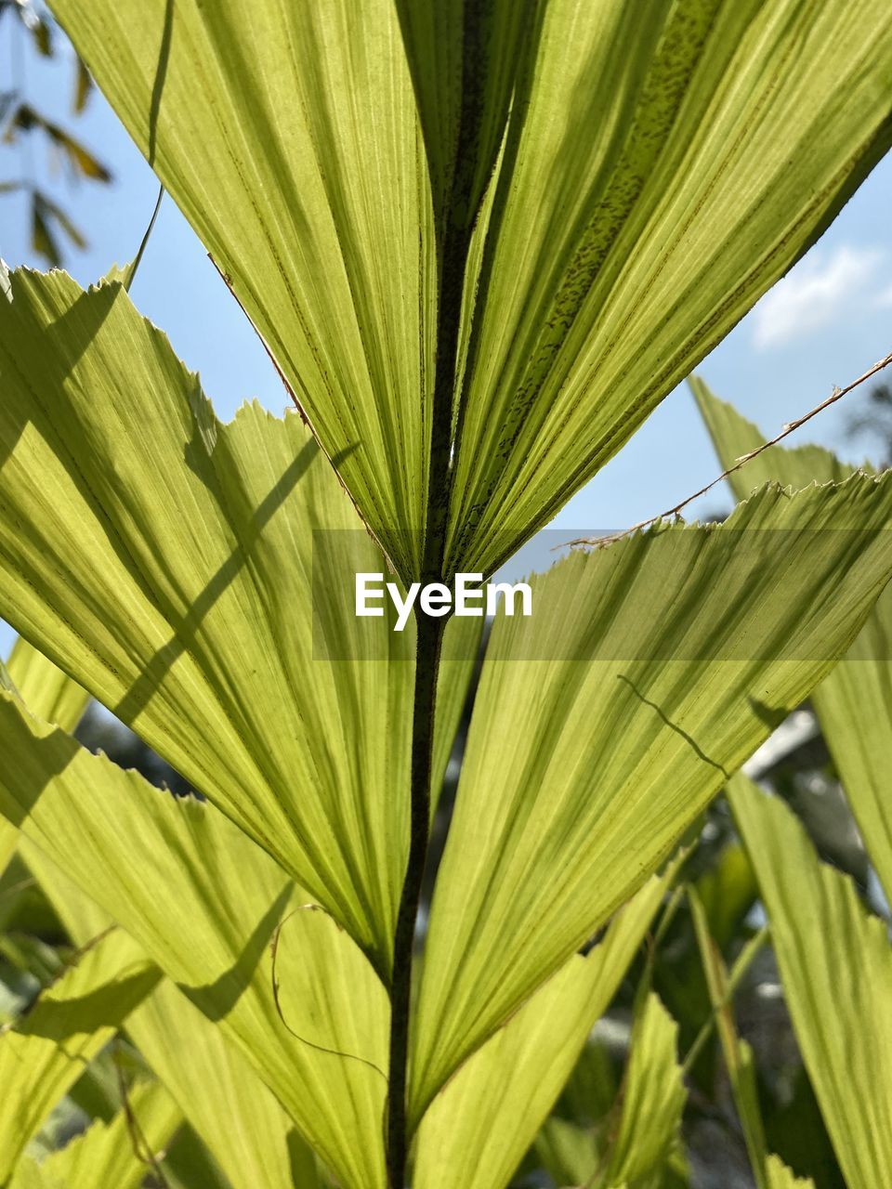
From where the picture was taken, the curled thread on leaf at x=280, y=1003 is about 412 millimeters away.
